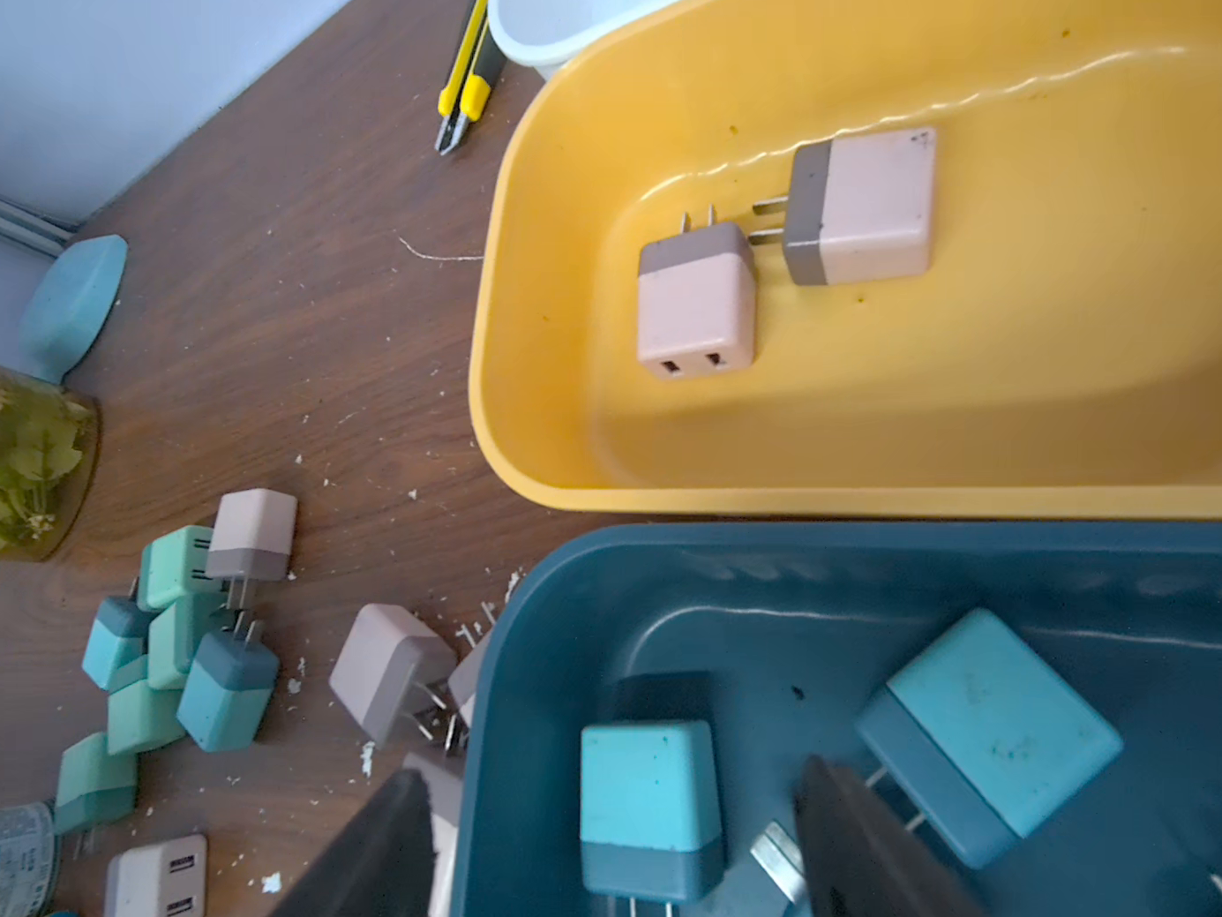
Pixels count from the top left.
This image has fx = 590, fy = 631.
In this image, which is closer: the teal plug at 230,684 or the teal-blue plug at 648,764?
Answer: The teal-blue plug.
I need the width of the teal plug at 230,684. Roughly is fine. Write numbers in words.
Answer: Five centimetres.
